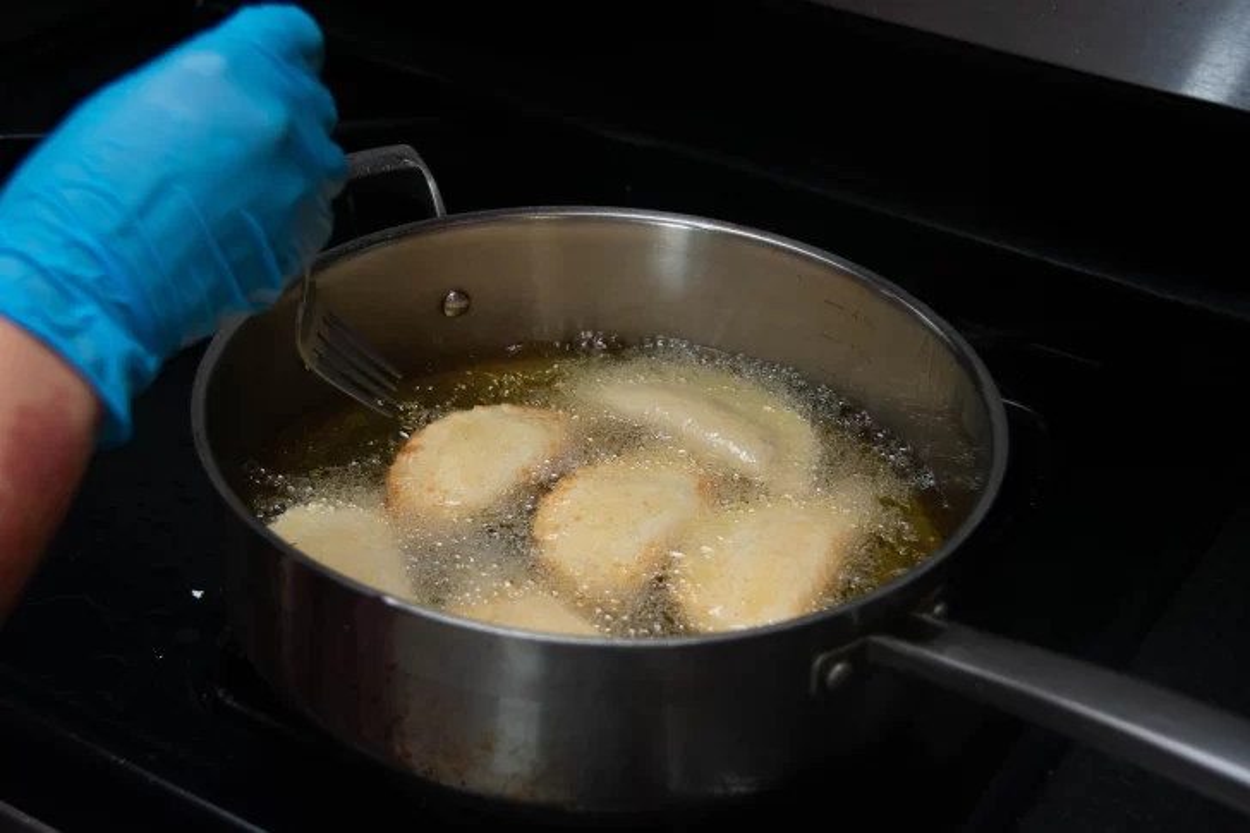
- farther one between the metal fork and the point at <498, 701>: The metal fork
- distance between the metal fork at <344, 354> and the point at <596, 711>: 8.8 inches
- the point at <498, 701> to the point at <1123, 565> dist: 10.9 inches
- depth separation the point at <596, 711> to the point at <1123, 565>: 6.3 inches
